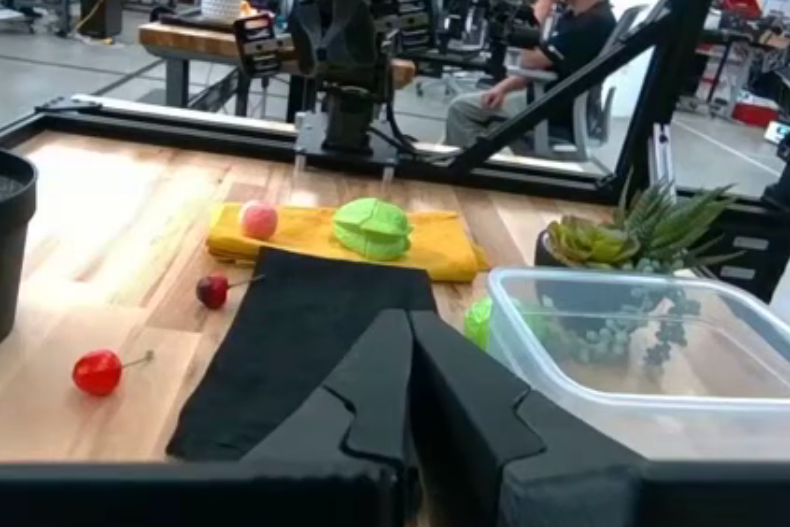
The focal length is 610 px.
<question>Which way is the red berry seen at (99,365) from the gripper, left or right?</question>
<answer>Left for the red berry seen at (99,365).</answer>
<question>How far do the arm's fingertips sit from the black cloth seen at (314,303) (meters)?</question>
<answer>Something like 0.332 m.</answer>
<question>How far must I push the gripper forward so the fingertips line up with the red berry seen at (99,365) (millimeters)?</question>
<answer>Approx. 185 mm.</answer>
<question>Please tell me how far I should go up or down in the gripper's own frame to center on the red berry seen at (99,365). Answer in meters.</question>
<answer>For the arm to point straight at the red berry seen at (99,365), its up/down shift in the end effector's frame is 0.120 m down.</answer>
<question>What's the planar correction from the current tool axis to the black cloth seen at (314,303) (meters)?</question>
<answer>Move 0.046 m to the left and 0.139 m down.</answer>
